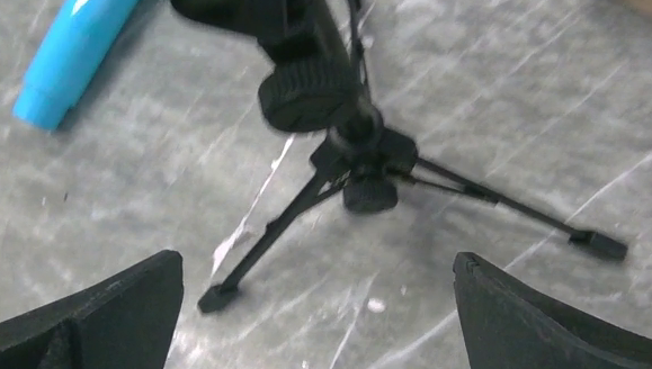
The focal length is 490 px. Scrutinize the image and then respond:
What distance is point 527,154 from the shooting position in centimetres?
23.6

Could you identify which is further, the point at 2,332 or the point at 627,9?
the point at 627,9

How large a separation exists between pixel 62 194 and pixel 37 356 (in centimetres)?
25.1

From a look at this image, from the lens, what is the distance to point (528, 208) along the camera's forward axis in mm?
227

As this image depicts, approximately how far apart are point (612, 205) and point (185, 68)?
24.4 centimetres

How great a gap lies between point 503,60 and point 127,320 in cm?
21.7

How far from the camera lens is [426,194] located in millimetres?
244

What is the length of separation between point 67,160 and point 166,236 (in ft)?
0.29

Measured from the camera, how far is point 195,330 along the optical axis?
257mm

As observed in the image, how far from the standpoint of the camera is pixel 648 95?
0.23 meters

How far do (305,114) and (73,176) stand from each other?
0.803 ft

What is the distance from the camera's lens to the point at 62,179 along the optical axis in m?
0.30

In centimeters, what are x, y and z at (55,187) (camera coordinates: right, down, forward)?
(-16.6, 0.2, 30.2)

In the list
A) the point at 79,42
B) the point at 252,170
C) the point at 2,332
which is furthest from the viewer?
the point at 79,42

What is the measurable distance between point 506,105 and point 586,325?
6.97 inches

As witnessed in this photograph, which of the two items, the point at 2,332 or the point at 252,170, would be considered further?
the point at 252,170

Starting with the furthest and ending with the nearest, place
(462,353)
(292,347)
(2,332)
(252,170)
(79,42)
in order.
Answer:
1. (79,42)
2. (252,170)
3. (292,347)
4. (462,353)
5. (2,332)

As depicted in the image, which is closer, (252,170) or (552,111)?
(552,111)

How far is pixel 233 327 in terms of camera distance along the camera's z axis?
25.2cm

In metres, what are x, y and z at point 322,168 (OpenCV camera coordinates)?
(-0.001, -0.007, 0.201)

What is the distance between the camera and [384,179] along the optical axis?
192mm

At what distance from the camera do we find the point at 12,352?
0.241ft

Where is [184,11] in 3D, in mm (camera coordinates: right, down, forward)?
(-21, -25, 73)
